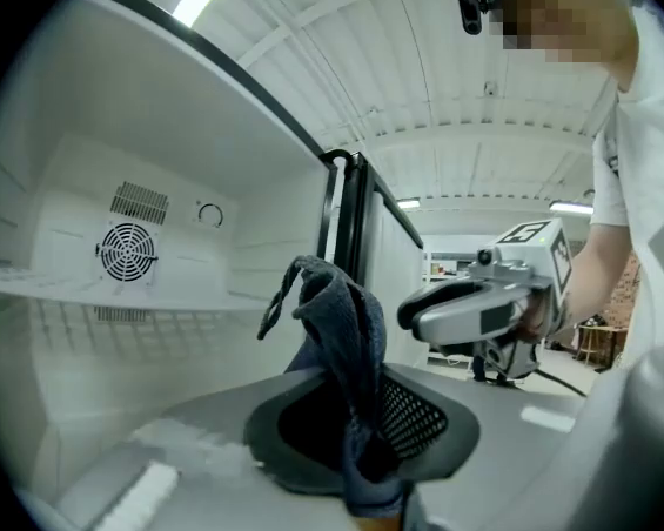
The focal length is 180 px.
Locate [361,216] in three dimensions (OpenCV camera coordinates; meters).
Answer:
(0.036, -0.062, 0.217)

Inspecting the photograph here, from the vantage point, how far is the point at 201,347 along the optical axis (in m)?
0.27

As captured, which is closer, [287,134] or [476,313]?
[476,313]

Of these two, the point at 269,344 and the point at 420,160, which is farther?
the point at 420,160

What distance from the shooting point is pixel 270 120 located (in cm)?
15.7

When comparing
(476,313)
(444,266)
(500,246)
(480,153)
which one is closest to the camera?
(476,313)

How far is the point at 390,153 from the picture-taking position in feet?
6.77

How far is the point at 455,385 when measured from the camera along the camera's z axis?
0.06 metres

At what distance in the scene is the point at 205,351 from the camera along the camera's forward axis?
0.910 ft

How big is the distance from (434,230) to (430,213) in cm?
35.1

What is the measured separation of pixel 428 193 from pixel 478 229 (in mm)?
1174

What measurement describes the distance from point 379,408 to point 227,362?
0.30 meters

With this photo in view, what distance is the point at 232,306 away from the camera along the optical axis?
294 millimetres

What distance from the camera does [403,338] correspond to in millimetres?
360

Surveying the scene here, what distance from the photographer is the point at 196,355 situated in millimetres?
264

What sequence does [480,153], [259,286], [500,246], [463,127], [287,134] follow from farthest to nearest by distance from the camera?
1. [480,153]
2. [463,127]
3. [259,286]
4. [287,134]
5. [500,246]

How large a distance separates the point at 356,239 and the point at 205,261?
269 millimetres

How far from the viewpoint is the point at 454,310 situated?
0.344ft

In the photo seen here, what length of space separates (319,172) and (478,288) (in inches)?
9.59

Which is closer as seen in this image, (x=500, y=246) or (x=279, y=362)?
(x=500, y=246)

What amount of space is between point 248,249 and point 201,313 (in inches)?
5.73

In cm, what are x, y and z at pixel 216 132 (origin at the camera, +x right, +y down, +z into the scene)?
(-13.8, -15.6, 16.7)

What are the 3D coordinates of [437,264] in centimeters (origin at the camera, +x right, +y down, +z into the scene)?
(174.9, -2.4, 263.6)
